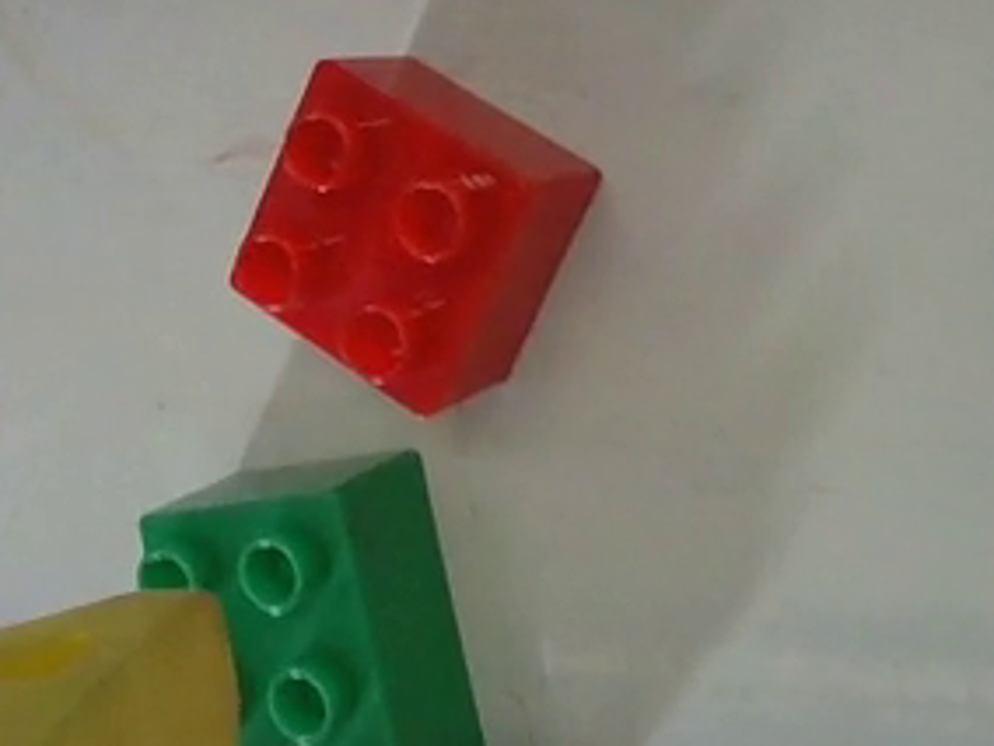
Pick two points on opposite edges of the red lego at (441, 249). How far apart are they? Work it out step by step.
Actual size: about 3.4 cm
Endpoints: (278, 167), (541, 299)
Apparent size = sqrt((541 - 278)^2 + (299 - 167)^2) = 294 px
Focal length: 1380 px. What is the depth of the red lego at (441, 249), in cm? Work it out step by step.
Depth = focal length * actual size / apparent size = 1380 * 3.4 / 294 = 16.0 cm
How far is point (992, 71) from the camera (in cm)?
15.1
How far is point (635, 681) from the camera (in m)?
0.173
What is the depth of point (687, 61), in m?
0.163
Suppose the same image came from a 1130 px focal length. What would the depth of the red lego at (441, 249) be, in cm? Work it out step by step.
Depth = focal length * actual size / apparent size = 1130 * 3.4 / 294 = 13.1 cm
